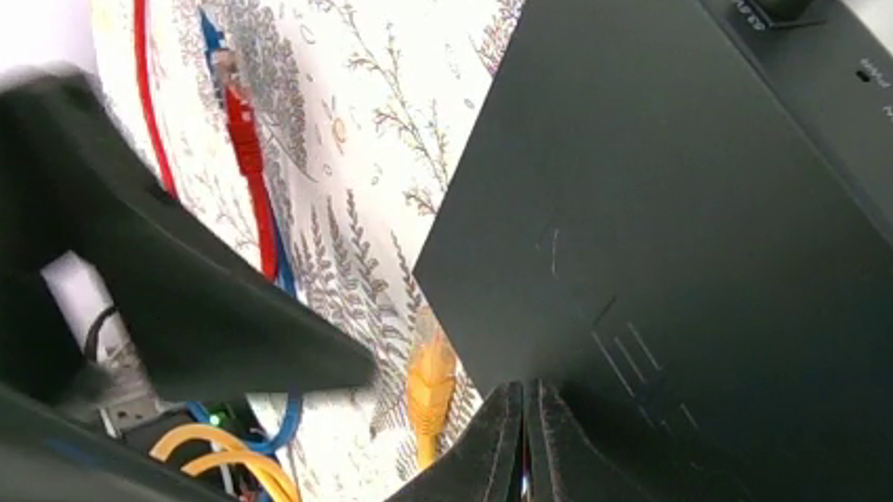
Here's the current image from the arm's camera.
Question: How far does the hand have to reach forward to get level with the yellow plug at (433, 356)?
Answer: 5.8 centimetres

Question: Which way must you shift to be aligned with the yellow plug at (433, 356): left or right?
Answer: Left

